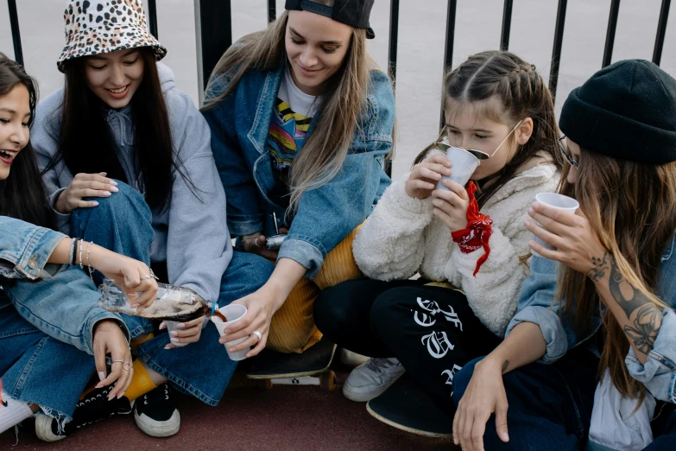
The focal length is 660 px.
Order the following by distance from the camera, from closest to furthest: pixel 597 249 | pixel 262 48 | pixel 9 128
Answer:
pixel 597 249 < pixel 9 128 < pixel 262 48

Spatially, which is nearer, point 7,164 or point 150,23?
point 7,164

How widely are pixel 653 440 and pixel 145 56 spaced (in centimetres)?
191

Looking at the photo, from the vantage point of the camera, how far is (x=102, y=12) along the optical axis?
2139mm

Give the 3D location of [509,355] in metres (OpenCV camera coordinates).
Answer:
(0.45, 0.34, 1.75)

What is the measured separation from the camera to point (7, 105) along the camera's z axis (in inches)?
78.5

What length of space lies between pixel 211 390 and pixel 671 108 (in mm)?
1544

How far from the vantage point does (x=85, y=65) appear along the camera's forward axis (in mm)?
2205

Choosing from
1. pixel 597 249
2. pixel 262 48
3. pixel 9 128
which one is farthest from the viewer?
pixel 262 48

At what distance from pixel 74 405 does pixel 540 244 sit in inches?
55.5

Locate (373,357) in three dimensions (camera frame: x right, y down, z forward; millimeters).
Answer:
(124, 460, 2311)

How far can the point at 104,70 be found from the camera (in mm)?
2201

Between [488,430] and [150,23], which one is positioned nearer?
[488,430]

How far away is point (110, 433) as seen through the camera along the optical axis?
2057mm

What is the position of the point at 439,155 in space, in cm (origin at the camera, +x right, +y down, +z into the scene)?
(30, -21, 200)

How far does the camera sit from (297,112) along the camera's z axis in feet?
8.20

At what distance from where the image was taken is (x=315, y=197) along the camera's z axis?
231 cm

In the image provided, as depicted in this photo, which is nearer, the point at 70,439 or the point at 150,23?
the point at 70,439

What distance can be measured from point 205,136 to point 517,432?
1487mm

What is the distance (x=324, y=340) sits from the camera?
8.14 feet

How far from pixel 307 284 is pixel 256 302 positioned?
40 cm

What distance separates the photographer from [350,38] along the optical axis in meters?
2.29

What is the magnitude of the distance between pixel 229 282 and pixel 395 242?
591 mm
